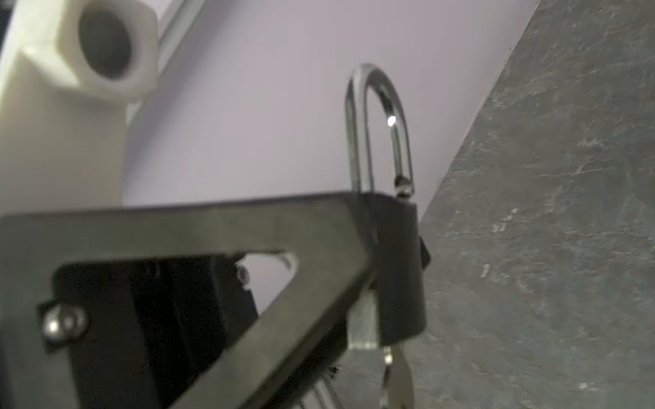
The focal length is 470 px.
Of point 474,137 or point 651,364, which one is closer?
point 651,364

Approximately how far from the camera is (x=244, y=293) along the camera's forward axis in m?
0.150

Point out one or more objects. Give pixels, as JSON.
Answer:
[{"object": "key", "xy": [397, 396]}]

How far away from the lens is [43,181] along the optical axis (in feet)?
0.472

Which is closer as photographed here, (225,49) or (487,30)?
(225,49)

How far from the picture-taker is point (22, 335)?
0.326ft

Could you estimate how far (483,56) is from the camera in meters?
0.690

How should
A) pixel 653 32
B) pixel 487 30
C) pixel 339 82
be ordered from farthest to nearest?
pixel 487 30 → pixel 339 82 → pixel 653 32

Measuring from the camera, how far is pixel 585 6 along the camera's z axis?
1.762 ft

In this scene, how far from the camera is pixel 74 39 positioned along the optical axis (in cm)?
13.5

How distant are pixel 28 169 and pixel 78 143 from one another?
0.016 meters

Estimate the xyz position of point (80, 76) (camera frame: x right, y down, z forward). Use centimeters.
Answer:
(-6.7, -3.4, 13.7)

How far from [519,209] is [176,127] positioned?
41.4 centimetres

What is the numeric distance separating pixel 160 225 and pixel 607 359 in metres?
0.353

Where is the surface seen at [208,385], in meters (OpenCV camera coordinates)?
(-0.021, 0.031, 0.093)

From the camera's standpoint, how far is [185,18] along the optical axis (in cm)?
55.5

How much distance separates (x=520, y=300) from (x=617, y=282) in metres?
0.095

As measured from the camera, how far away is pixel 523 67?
23.24 inches
